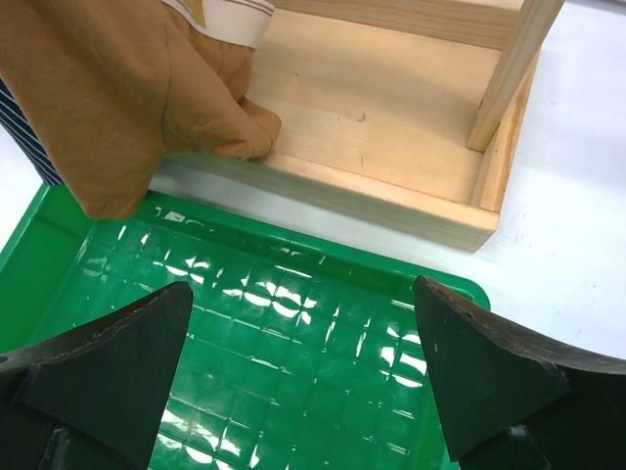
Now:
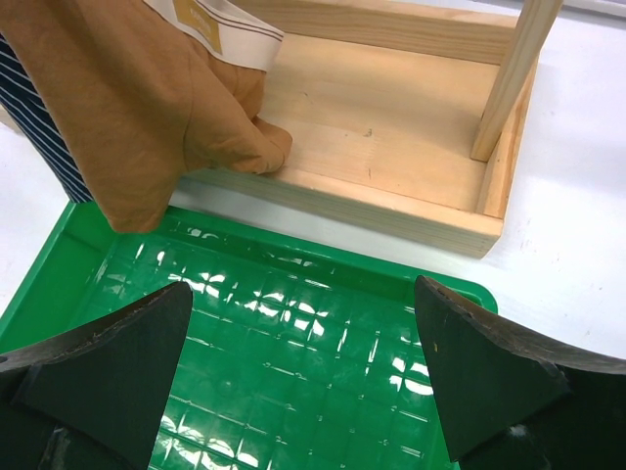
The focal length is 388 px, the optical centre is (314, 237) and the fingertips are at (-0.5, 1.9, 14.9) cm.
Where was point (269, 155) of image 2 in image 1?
[255, 140]
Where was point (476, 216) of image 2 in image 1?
[471, 209]
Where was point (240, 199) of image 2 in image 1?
[225, 184]
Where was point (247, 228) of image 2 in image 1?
[232, 216]
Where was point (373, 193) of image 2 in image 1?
[364, 182]
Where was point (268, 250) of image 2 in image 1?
[254, 239]
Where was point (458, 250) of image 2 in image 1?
[450, 243]
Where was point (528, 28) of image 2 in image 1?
[535, 12]
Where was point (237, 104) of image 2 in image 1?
[221, 83]
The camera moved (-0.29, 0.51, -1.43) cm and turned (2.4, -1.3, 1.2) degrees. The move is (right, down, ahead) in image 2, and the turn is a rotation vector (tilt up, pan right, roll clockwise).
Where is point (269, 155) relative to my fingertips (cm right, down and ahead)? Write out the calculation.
Match in image 1: (255, 140)
Lens distortion: small
Corrected for the turn = (255, 140) rotated by (-2.4, 1.3, -1.2) degrees = (263, 159)
Parallax in x = 263 - 269 = -6 px, too small to triangulate
Depth ~ 28.5 cm
Right of the camera = (x - centre x) * depth / focal length = (269 - 314) * 28.5 / 388 = -3.3 cm
Down from the camera = (y - centre y) * depth / focal length = (155 - 237) * 28.5 / 388 = -6.0 cm
Offset = (right, down, depth) - fingertips = (-3.3, -6.0, 28.5) - (-0.5, 1.9, 14.9) = (-2.8, -7.9, 13.6) cm
Between the fingers? no
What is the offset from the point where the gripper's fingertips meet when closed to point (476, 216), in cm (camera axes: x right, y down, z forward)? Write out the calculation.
Match in image 1: (471, 209)
Lens distortion: small
Corrected for the turn = (471, 209) rotated by (-2.4, 1.3, -1.2) degrees = (481, 222)
Parallax in y = 222 - 216 = 6 px, too small to triangulate
Depth ~ 30.2 cm
Right of the camera = (x - centre x) * depth / focal length = (476 - 314) * 30.2 / 388 = 12.6 cm
Down from the camera = (y - centre y) * depth / focal length = (216 - 237) * 30.2 / 388 = -1.6 cm
Offset = (right, down, depth) - fingertips = (12.6, -1.6, 30.2) - (-0.5, 1.9, 14.9) = (13.1, -3.5, 15.3) cm
Between the fingers? no
